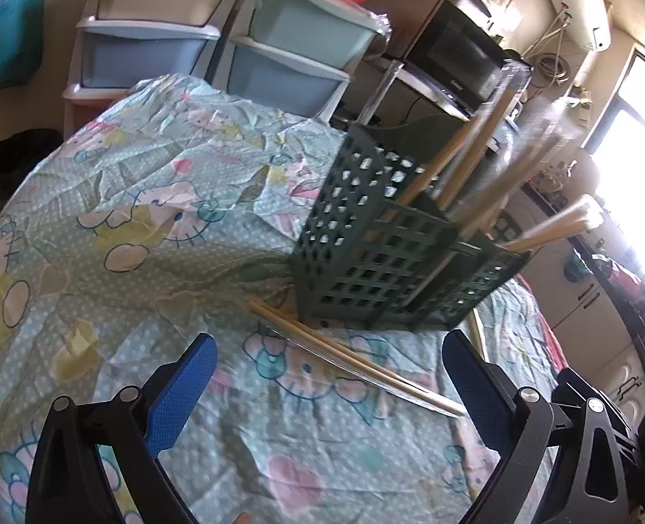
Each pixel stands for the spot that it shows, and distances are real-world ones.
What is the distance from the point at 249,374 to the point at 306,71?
628mm

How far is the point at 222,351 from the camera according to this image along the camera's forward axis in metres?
0.146

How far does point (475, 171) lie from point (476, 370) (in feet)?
0.392

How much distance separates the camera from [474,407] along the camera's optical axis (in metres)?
0.073

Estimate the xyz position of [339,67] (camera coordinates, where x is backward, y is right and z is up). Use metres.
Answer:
(-0.572, 0.042, 0.484)

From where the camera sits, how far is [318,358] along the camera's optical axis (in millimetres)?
173

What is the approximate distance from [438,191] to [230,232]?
0.156 m

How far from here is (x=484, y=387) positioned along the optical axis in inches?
2.73

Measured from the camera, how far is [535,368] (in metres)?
0.284

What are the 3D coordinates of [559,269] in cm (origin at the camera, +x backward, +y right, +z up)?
(-110.4, 128.4, -4.1)

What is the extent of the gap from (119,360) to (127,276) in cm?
5.7

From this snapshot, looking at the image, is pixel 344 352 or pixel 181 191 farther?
pixel 181 191

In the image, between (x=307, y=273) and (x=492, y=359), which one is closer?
(x=307, y=273)

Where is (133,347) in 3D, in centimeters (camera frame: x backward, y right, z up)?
(-12.0, -10.2, -4.6)

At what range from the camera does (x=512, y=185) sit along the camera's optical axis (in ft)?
0.352

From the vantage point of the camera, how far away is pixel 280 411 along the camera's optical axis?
13.7 cm

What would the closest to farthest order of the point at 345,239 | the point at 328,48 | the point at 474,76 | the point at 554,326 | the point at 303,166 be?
the point at 345,239
the point at 303,166
the point at 328,48
the point at 474,76
the point at 554,326

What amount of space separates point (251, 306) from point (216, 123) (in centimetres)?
30.2

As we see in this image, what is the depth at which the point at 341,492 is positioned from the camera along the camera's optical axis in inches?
4.49

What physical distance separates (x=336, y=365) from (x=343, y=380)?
11 millimetres

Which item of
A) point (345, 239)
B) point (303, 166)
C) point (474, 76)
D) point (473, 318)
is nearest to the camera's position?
point (345, 239)

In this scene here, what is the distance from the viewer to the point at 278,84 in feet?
1.797

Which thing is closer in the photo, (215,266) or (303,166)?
(215,266)
